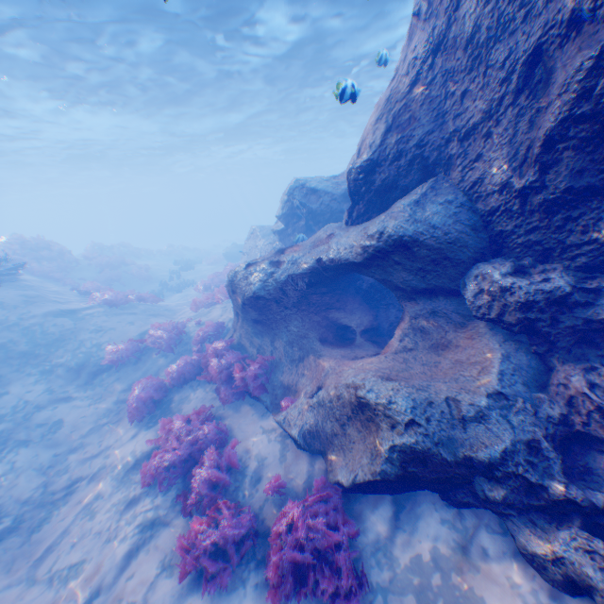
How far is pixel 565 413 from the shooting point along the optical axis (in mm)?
4152

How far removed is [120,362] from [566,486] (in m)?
12.4

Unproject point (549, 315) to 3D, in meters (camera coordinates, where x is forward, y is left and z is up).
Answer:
(4.48, -3.68, -0.20)

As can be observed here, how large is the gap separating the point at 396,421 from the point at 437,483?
1126 mm

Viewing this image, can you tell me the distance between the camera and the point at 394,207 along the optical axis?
20.2ft

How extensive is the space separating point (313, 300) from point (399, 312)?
2337mm

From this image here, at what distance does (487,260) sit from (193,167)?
53.7 meters

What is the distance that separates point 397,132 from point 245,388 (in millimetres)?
6955

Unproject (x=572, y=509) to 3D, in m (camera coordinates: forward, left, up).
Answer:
(3.71, -3.32, -2.55)

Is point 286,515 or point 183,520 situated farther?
point 183,520

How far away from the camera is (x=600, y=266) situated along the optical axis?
4262 millimetres

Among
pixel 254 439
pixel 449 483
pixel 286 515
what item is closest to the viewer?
pixel 449 483

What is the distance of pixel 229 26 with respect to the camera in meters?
14.4

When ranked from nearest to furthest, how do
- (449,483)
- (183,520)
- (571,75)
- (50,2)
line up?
1. (571,75)
2. (449,483)
3. (183,520)
4. (50,2)

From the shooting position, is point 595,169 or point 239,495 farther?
point 239,495

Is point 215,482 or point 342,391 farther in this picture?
point 215,482

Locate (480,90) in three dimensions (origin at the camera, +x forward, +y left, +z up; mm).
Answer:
(4895, -2898, 3434)

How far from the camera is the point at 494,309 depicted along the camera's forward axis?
16.0 ft

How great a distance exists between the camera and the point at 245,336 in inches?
370

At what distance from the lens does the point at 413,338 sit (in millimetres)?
6293

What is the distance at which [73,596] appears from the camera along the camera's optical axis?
5.16 meters

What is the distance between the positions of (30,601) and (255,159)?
5214cm

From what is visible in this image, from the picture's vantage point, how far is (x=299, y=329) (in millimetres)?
8320
